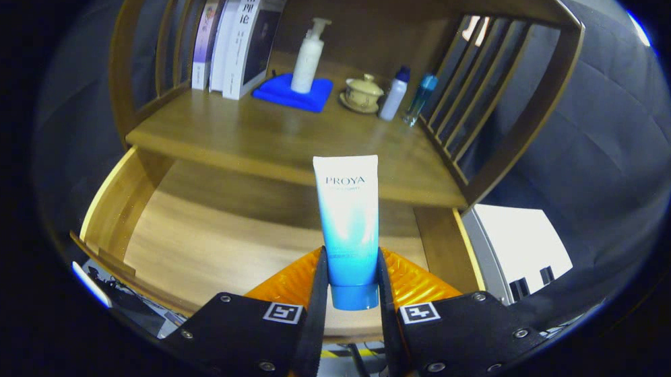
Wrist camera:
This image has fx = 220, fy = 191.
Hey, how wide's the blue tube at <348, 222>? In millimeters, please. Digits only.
34
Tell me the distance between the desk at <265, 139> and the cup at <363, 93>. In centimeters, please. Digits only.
21.7
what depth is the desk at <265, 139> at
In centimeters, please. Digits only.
29.2
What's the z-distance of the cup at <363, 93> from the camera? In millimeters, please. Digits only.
410
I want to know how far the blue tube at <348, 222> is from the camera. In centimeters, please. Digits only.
12.4
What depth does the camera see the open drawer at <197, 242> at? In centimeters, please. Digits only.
23.7
